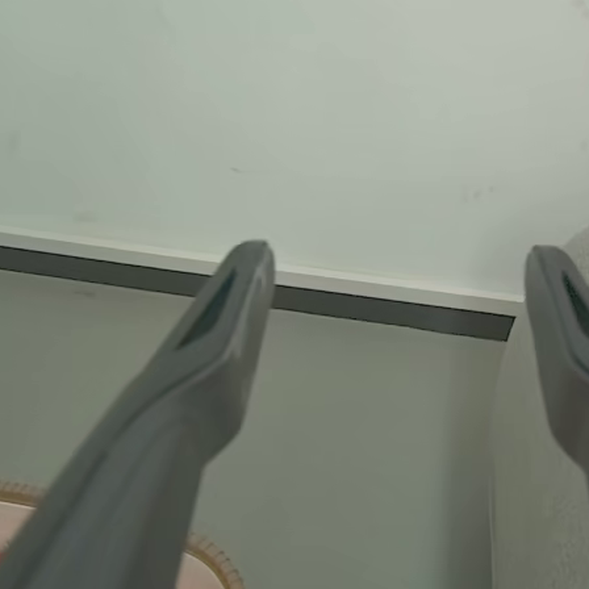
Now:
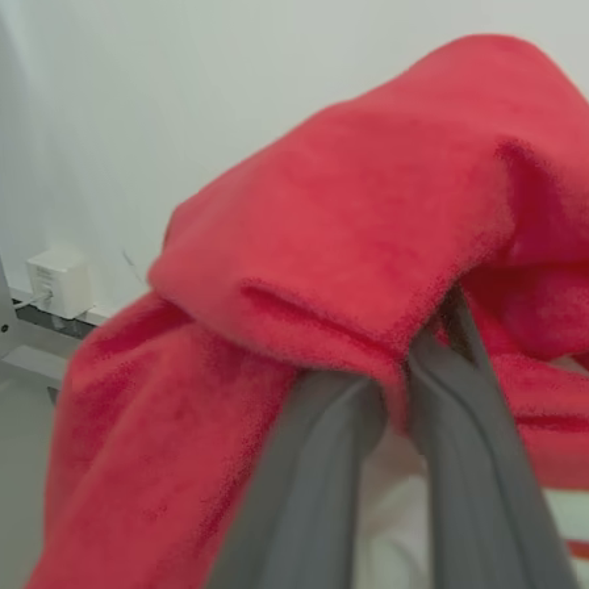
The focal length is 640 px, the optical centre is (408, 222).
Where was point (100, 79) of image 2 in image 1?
out of view
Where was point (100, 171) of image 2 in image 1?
out of view
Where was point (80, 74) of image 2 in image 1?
out of view
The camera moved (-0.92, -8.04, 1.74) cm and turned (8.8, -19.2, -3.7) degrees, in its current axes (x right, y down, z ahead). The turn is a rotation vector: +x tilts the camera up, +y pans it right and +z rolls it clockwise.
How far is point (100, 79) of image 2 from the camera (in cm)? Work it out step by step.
In image 1: out of view, so can't triangulate
Estimated depth: about 88.6 cm
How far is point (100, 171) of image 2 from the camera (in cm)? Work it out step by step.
In image 1: out of view, so can't triangulate
Estimated depth: about 95.2 cm
